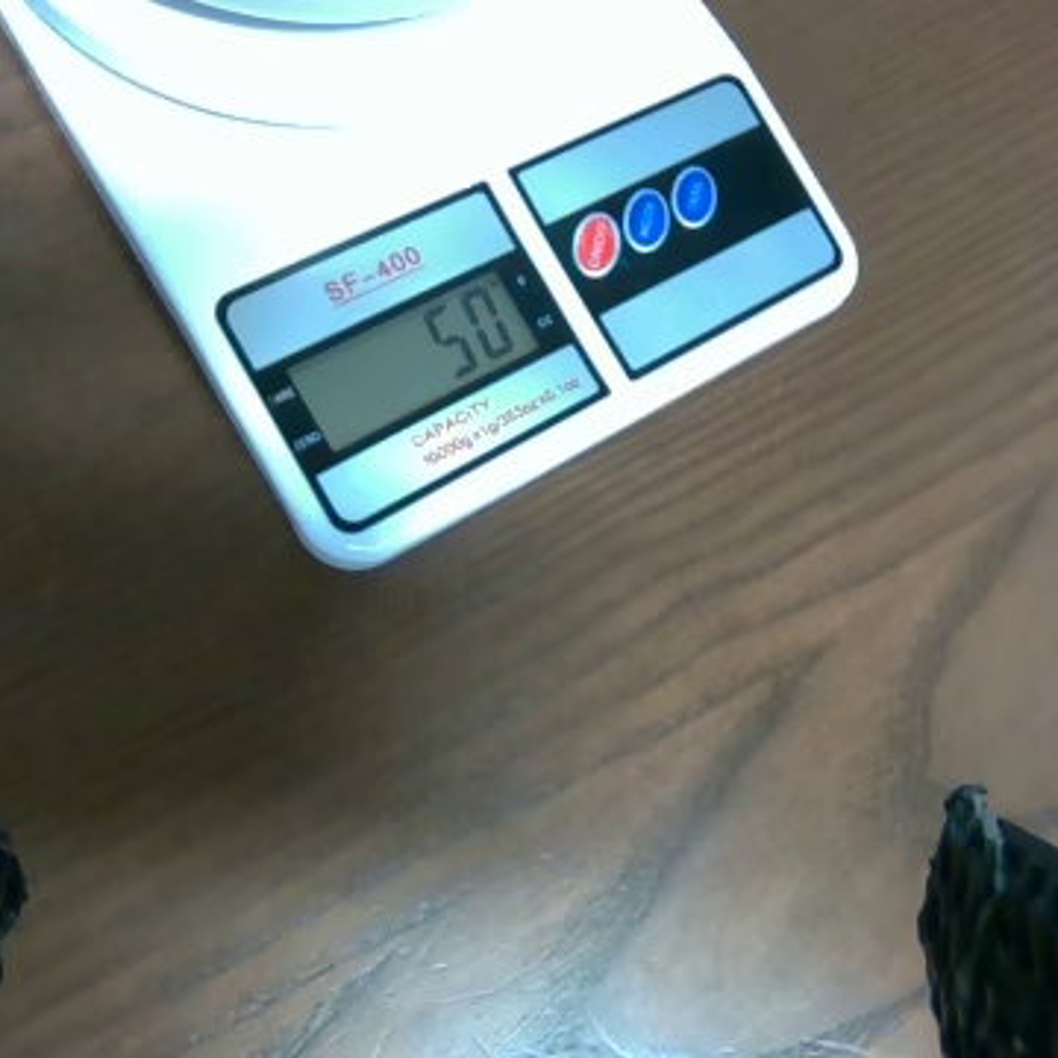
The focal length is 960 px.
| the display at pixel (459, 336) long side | 5.0 centimeters |
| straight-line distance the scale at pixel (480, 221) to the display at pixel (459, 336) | 2.7 centimeters |
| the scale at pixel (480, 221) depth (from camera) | 21.0 centimeters |
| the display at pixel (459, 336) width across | 2.1 centimeters |
